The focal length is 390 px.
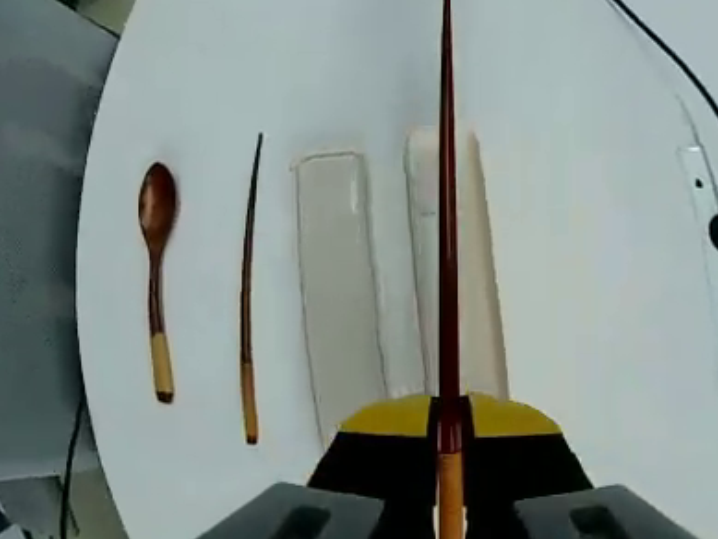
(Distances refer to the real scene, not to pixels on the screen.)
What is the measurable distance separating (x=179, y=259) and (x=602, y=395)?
341 millimetres

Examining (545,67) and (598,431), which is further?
(545,67)

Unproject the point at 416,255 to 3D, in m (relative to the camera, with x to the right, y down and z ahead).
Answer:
(0.040, -0.010, 0.269)

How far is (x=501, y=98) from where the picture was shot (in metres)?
0.282

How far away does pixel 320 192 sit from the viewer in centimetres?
28.2

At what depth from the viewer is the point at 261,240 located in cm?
28.2

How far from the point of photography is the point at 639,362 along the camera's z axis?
24.4 cm

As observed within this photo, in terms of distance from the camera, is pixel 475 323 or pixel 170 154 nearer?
pixel 475 323

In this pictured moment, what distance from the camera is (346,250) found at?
0.275 metres

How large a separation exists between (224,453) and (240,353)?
0.083m

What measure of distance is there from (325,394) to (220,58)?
0.301m

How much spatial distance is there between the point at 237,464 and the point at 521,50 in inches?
16.52

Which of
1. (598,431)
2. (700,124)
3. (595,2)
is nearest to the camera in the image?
(598,431)

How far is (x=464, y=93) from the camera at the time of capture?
0.936 feet

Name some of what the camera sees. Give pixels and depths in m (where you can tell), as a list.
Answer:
- wooden spoon (157, 274): 0.283 m
- white worktop (569, 85): 0.279 m
- cream cutlery case (467, 251): 0.255 m
- clear lid (333, 274)

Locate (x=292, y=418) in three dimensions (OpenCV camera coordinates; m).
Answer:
(-0.051, 0.106, 0.264)

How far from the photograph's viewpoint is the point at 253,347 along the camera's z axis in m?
0.273

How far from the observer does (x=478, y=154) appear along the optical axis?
0.254 metres
